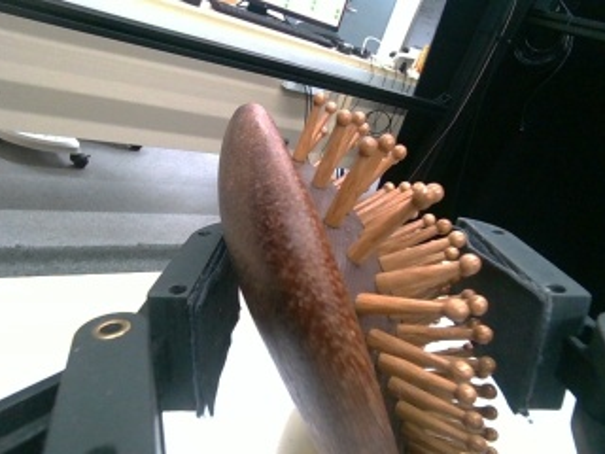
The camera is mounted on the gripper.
- the hairbrush located at column 318, row 303 or point column 212, row 331 nearer to camera
- the hairbrush located at column 318, row 303
- Is point column 362, row 388 nearer to the camera than point column 290, row 33, or the other way round?
- point column 362, row 388
- For this image, determine the depth of point column 193, row 106.
- 127 centimeters
- How far is it from point column 449, row 379 over to the hairbrush located at column 318, row 303?
- 3 centimeters
- Give the depth of point column 21, row 318 relative to the camera.
- 28 centimeters
- what is distance of point column 430, row 279 to the camera
- 8 centimeters
- How far is point column 449, row 379 from where the picture was taken?
- 7 centimeters
